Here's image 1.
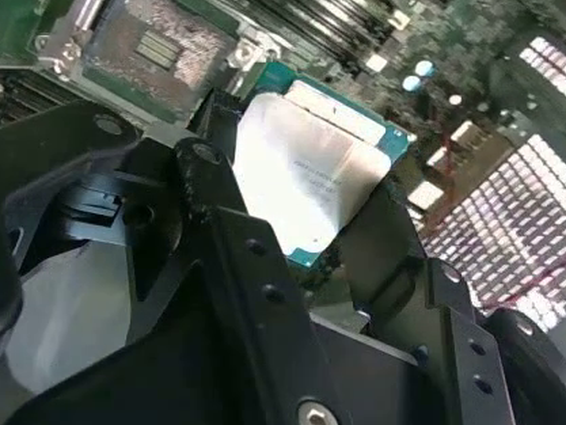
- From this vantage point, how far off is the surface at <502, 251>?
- 23.9 centimetres
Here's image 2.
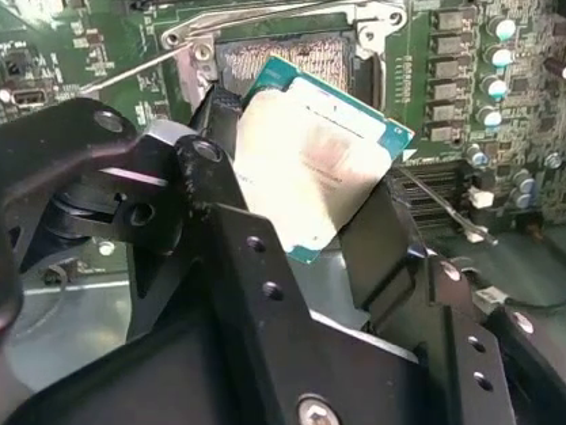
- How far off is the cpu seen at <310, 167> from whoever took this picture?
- 14.8 centimetres
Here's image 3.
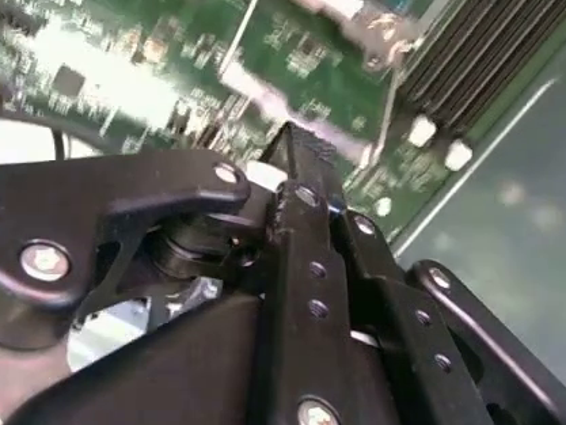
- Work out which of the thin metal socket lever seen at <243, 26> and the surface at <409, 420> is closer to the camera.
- The surface at <409, 420>
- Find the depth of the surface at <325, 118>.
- 23.3 centimetres
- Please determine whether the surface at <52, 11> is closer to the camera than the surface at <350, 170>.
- Yes
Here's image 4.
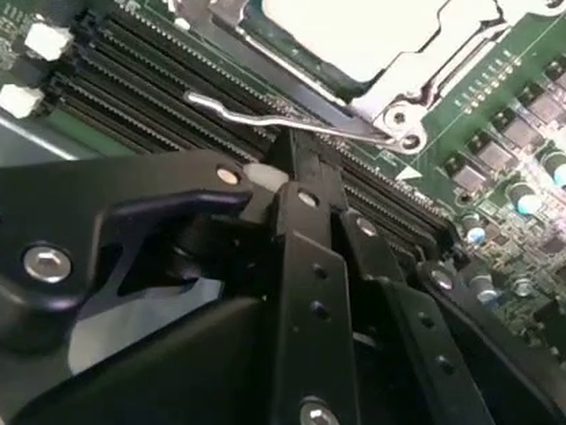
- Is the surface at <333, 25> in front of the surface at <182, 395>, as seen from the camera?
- No
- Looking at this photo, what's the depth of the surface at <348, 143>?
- 17.6 centimetres
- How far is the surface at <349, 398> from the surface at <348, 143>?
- 11.5 centimetres
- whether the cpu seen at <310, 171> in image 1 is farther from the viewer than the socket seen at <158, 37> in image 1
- No
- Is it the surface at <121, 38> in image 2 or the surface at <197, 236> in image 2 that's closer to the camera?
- The surface at <197, 236> in image 2
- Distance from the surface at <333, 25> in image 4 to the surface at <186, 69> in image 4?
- 4.5 centimetres
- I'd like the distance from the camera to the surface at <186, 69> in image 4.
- 15.7 centimetres
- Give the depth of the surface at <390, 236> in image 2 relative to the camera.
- 13.9 centimetres
